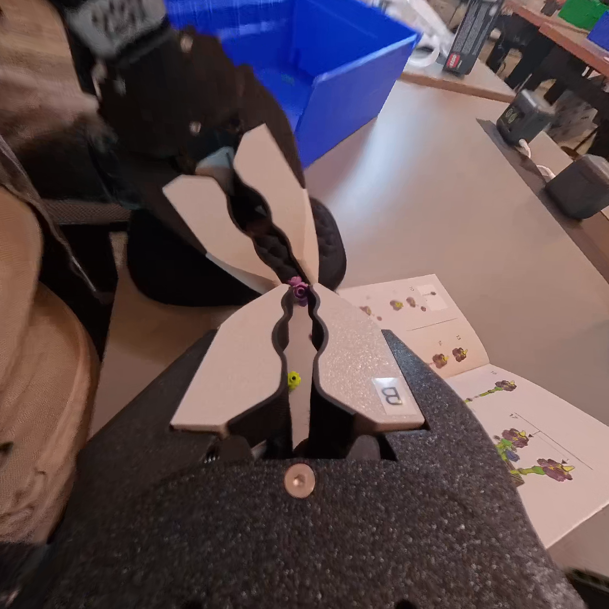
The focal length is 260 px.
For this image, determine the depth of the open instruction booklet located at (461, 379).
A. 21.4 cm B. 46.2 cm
A
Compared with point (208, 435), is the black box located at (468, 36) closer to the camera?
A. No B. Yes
A
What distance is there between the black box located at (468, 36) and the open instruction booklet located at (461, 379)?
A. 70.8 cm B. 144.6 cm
A
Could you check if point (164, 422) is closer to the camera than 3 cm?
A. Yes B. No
B
